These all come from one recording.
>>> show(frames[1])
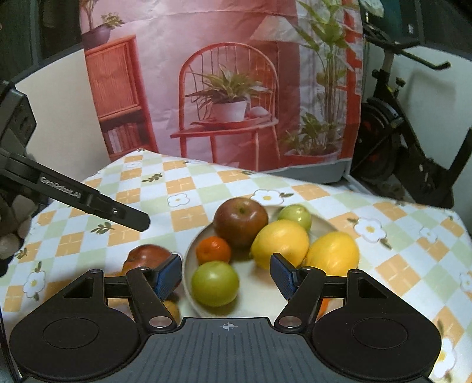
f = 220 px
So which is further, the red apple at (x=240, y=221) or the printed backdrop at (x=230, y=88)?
the printed backdrop
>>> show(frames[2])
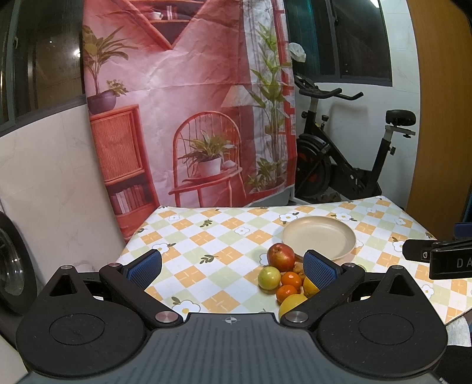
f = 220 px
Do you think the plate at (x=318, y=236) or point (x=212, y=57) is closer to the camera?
the plate at (x=318, y=236)
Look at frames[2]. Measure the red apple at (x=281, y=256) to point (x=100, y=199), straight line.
105.8 cm
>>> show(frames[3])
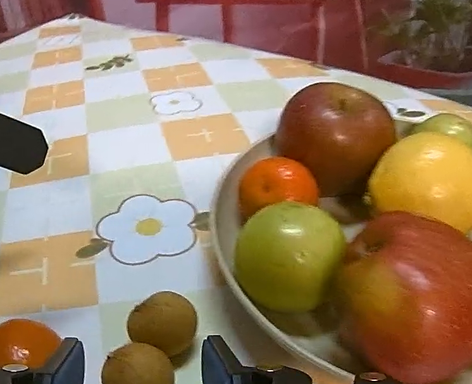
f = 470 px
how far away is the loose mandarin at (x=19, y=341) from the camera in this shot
15.5 cm
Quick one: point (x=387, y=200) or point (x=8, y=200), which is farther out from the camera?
point (x=8, y=200)
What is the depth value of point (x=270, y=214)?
19.4 cm
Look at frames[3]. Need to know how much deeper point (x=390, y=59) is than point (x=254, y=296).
80.9 cm
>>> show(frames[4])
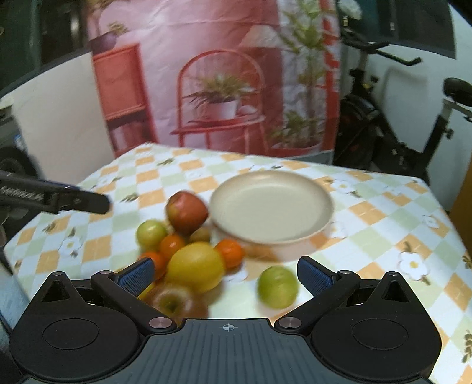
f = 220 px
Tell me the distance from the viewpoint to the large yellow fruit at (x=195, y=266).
21.7 cm
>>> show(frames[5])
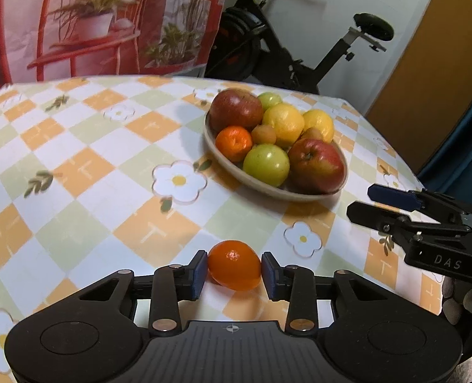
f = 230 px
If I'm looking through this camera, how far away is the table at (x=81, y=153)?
21.9 cm
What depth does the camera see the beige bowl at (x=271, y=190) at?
22.0 cm
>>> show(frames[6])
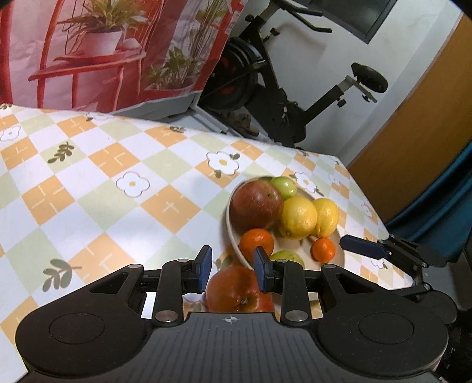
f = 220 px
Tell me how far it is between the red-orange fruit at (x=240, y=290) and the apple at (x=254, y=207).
10.1 cm
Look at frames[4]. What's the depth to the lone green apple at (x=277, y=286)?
19.7 cm
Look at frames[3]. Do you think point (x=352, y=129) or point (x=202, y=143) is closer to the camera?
point (x=352, y=129)
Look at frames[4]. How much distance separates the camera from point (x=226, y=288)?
24.5 cm
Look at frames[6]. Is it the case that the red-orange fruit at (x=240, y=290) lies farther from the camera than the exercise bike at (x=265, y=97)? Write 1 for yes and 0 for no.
0
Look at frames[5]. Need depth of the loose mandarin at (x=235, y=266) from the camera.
14.7 cm
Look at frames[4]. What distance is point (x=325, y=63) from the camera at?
92.4 cm
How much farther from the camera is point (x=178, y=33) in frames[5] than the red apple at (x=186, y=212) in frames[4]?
57.3 cm
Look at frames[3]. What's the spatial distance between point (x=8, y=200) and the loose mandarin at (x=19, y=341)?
14.6 cm
